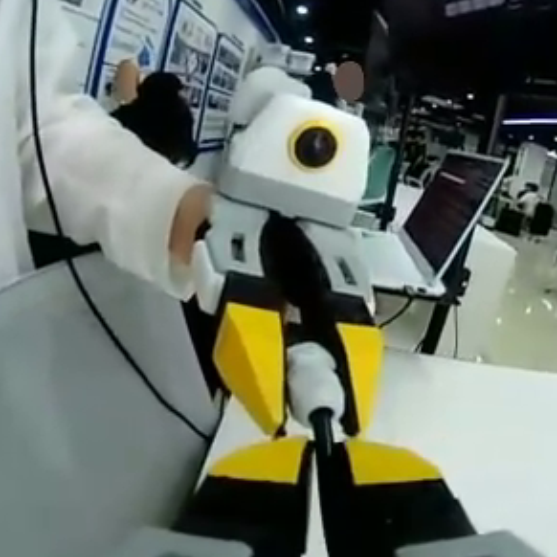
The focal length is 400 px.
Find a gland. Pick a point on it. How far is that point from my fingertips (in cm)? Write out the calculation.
Where the fingertips would meet: pixel (340, 445), depth ≈ 12.5 cm
Gland: pixel (309, 370), depth ≈ 14.7 cm
Ahead = object depth - fingertip depth = 14.7 - 12.5 = 2.2 cm
Right of the fingertips ≈ -1.1 cm
Down from the fingertips ≈ -2.1 cm
Total distance = sqrt(ahead^2 + right^2 + down^2) = sqrt(2.2^2 + (-1.1)^2 + (-2.1)^2) = 3.2 cm
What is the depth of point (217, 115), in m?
3.72
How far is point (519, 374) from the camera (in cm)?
74.1
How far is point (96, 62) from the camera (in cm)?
172.3
